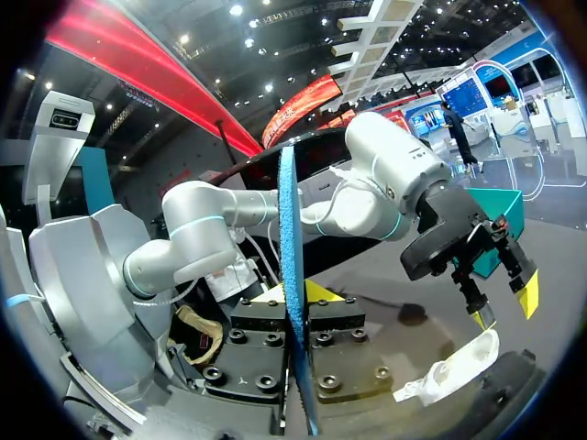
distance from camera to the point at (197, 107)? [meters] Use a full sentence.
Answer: The camera is separated from the point at (197, 107) by 4.676 m.
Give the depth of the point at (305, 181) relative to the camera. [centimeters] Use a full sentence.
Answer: The depth of the point at (305, 181) is 260.4 cm.
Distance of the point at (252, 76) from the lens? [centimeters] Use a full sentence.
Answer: Looking through the camera, the point at (252, 76) is about 487.3 cm away.
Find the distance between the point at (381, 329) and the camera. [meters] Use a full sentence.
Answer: The camera sees the point at (381, 329) at a depth of 0.434 m.
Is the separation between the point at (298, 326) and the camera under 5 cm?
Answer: No.
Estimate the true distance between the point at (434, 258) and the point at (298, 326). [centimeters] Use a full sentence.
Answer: A string stretched from the point at (434, 258) to the point at (298, 326) would measure 14.0 cm.
